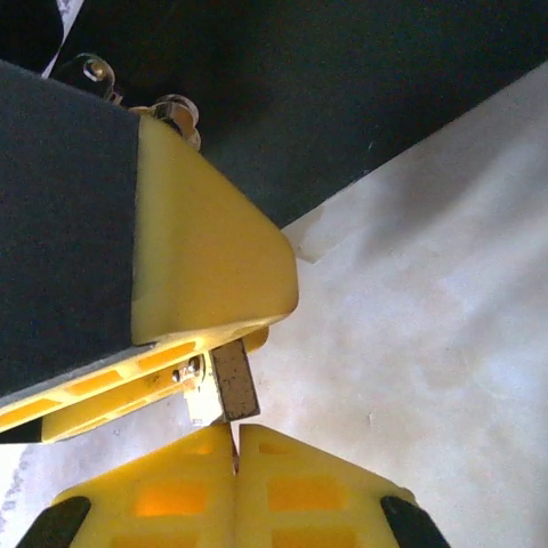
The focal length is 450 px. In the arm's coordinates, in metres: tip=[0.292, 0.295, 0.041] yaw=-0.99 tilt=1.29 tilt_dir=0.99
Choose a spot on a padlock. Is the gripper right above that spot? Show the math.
Padlock: at (232, 383)
Going straight down, the gripper lands at: (232, 448)
Gap right in the picture ~ 0.015 m
Gap up in the picture ~ 0.007 m
Picture right, in the arm's axes = (cos(yaw), sin(yaw)) = (cos(-0.99), sin(-0.99)) = (0.549, -0.836)
Picture up, in the arm's axes = (-sin(yaw), cos(yaw)) = (0.836, 0.549)
Move = gap right * picture right + gap up * picture up = 0.015 * (0.549, -0.836) + 0.007 * (0.836, 0.549) = (0.014, -0.009) m
Goal = tip + move = (0.292, 0.295) + (0.014, -0.009) = (0.306, 0.286) m
Length of the move = sqrt(0.014**2 + (-0.009)**2) = 0.017 m
Lined up (within 0.02 m)? 0.017 < 0.02, so yes
